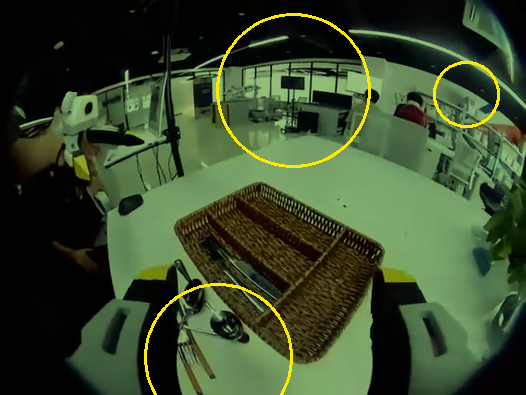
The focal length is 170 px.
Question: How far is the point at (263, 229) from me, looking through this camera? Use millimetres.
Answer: 380 mm, roughly.

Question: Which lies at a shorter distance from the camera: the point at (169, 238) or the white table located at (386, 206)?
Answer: It looks like the point at (169, 238) is nearer.

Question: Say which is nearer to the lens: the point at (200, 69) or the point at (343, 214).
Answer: I'd say the point at (343, 214).

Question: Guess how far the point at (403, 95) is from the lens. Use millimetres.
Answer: That's 3242 mm.

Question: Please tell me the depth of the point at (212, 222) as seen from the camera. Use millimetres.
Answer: Approximately 358 mm.

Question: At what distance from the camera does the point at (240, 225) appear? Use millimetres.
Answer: Close to 390 mm.

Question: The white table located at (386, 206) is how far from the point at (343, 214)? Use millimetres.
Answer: ~175 mm

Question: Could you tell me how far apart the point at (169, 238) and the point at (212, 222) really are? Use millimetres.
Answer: About 121 mm apart.

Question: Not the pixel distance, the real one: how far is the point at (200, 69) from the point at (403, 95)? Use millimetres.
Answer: Estimated: 7131 mm.

